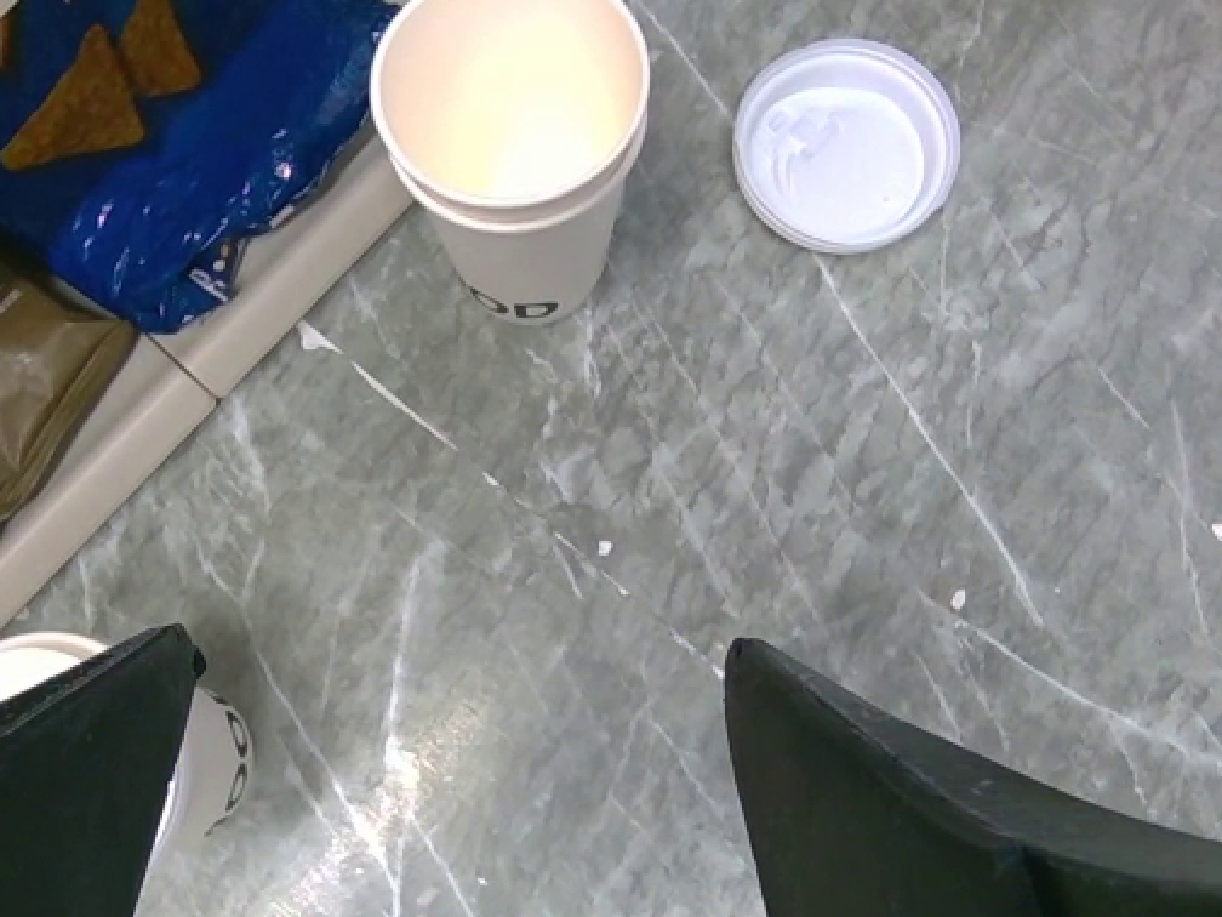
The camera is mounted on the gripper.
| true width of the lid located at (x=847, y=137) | 9.2 cm. |
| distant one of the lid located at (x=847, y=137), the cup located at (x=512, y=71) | The lid. |
